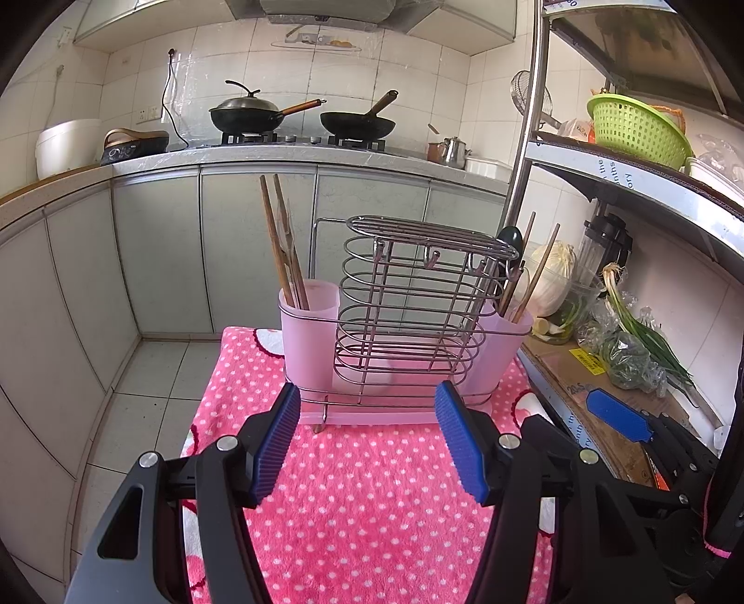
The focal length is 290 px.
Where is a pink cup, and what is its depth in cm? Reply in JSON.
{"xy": [308, 340], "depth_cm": 26.9}
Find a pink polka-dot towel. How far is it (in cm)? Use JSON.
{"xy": [368, 515], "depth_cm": 24.4}
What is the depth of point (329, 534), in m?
0.220
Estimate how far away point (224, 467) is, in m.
0.065
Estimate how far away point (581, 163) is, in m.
0.339
